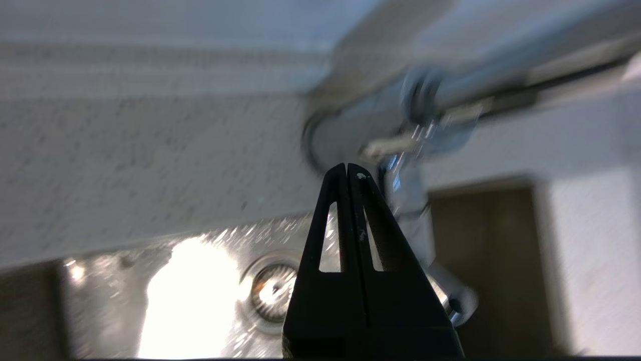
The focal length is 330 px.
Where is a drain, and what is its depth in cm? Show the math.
Position in the image: (272, 287)
Edge pixels: (263, 318), (279, 264)
Size in pixels = sqrt((279 - 263)**2 + (318 - 264)**2) = 56 px
Real size ~ 7.1 cm
Distance from the camera = focal length * real size / size in pixels = 330 * 7.1 / 56 = 41.8 cm
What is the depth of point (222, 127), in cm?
19.8
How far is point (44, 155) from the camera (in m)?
0.161
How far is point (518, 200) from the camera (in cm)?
34.6
